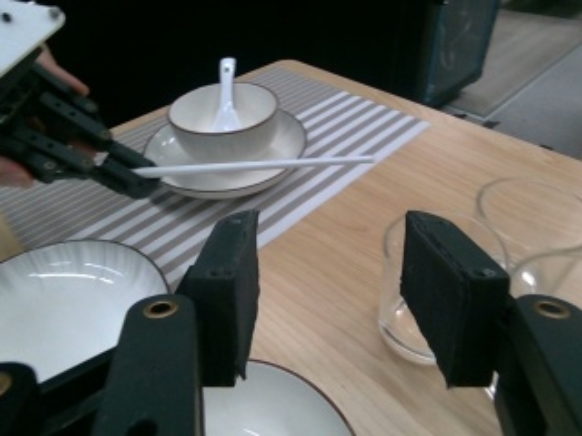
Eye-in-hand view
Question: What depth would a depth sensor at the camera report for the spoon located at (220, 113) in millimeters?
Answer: ~444 mm

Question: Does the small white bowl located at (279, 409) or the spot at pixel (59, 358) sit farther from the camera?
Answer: The spot at pixel (59, 358)

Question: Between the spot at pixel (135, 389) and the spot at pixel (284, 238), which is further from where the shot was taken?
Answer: The spot at pixel (284, 238)

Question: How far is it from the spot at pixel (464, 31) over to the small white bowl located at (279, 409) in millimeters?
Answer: ~1878 mm

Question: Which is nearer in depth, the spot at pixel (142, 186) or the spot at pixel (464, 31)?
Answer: The spot at pixel (142, 186)

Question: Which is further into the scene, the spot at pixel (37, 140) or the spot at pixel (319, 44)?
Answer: The spot at pixel (319, 44)

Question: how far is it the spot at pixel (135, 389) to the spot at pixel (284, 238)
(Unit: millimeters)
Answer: ~317 mm

